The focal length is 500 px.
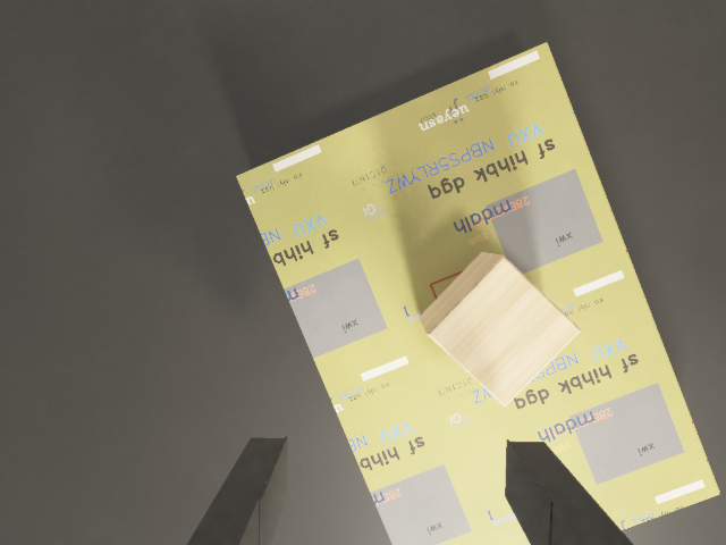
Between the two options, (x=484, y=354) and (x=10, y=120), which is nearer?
(x=484, y=354)

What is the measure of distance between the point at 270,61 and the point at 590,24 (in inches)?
6.58

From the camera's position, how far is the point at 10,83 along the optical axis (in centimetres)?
27.1

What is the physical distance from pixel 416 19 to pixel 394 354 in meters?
0.173

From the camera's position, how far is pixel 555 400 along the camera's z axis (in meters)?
0.239

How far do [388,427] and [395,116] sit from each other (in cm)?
14.8

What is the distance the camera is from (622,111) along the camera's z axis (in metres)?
0.260

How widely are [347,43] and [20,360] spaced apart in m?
0.251

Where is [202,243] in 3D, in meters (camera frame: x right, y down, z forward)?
(-0.088, -0.016, 0.273)

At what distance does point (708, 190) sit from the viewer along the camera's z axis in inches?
10.28

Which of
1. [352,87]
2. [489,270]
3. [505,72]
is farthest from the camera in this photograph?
[352,87]

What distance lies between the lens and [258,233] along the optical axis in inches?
10.68

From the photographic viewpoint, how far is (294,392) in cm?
27.7

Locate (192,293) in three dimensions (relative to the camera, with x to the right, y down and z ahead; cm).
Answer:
(-9.4, 1.2, 27.5)

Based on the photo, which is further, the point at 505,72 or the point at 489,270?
the point at 505,72

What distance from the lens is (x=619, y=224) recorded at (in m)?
0.264

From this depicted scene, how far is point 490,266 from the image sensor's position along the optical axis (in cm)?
19.6
